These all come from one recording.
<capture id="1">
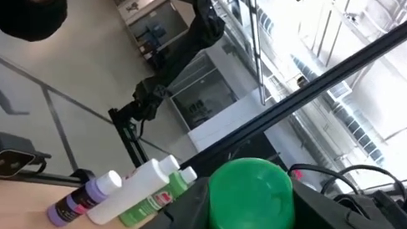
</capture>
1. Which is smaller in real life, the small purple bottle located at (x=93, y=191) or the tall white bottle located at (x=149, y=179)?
the small purple bottle
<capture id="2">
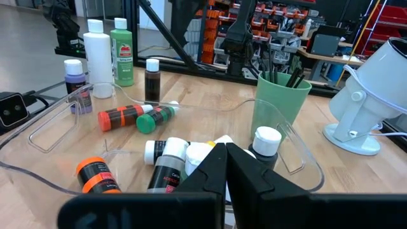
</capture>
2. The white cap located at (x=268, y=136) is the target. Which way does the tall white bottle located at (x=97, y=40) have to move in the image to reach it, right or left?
right
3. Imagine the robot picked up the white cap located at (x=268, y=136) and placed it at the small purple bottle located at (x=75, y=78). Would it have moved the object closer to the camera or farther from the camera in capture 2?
farther
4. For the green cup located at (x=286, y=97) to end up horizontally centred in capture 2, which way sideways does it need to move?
left
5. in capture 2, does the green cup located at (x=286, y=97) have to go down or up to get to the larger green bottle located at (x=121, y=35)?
up
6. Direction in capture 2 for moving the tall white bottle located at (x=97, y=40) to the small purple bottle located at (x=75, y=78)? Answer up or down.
down
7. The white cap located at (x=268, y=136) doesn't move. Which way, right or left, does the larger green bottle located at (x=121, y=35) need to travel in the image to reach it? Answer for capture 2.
right
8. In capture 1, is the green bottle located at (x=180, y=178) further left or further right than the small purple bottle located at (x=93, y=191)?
right
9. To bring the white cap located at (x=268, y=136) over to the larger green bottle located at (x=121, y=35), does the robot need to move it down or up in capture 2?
up
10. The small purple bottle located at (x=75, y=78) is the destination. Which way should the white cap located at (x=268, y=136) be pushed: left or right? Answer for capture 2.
left
